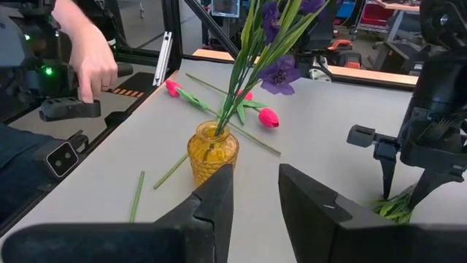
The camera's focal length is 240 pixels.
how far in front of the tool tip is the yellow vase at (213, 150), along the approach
About 19.0 centimetres along the axis.
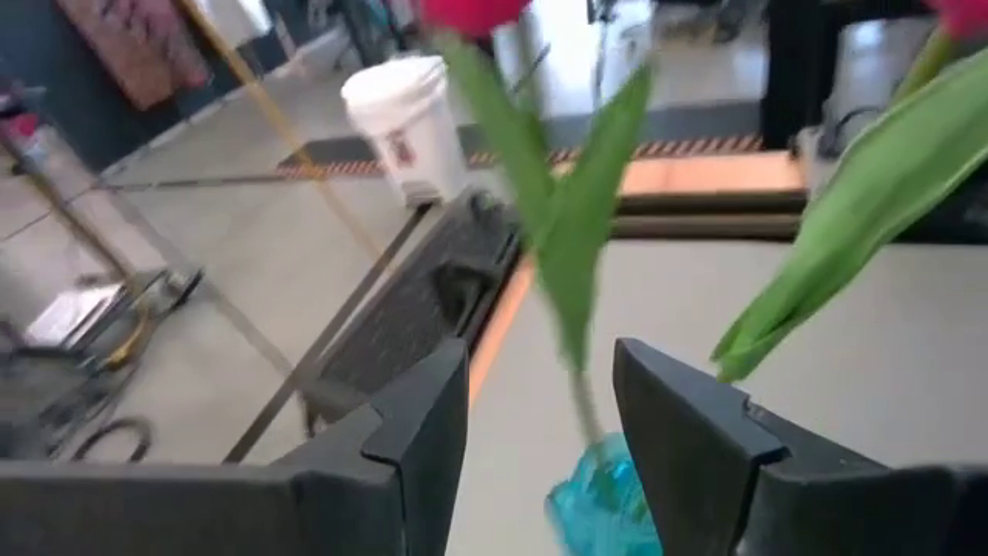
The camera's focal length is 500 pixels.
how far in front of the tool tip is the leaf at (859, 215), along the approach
About 2.3 centimetres along the axis.
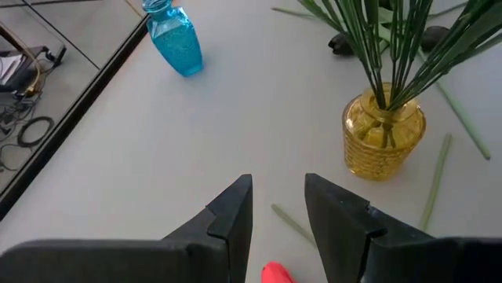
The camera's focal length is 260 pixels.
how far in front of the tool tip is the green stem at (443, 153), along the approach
About 17.2 centimetres along the axis.
